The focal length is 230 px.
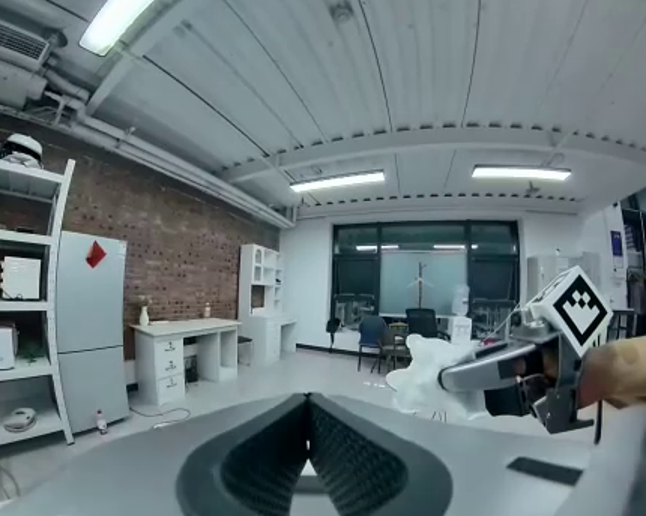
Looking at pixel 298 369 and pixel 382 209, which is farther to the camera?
pixel 382 209

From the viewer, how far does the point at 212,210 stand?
309.7 centimetres

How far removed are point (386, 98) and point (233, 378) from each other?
137.79 inches

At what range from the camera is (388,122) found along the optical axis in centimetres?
214.7

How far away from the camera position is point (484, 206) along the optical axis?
3546mm

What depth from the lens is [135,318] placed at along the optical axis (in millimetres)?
1918

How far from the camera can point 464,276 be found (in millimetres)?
3793

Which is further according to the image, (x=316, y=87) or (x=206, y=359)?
(x=206, y=359)

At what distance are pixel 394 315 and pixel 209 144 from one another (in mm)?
4005

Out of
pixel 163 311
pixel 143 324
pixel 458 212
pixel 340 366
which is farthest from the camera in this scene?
pixel 458 212

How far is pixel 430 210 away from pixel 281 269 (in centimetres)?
294.7

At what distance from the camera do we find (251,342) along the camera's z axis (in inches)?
125.00

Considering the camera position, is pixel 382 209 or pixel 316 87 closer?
pixel 316 87

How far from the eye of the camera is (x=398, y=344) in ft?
10.404

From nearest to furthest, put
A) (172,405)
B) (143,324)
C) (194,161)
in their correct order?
(172,405) → (143,324) → (194,161)

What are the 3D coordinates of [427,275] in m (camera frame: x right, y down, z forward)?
(1.928, 0.291, 4.021)

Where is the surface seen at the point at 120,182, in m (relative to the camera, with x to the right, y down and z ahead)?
(-2.081, -0.867, 1.825)

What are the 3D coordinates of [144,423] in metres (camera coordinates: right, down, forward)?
(-1.465, 1.352, 1.240)

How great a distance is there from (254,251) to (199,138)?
1.838 metres

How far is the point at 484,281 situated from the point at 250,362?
4.251 m

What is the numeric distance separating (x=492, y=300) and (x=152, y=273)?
17.081 ft

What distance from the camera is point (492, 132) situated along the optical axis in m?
1.926

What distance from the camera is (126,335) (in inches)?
70.34
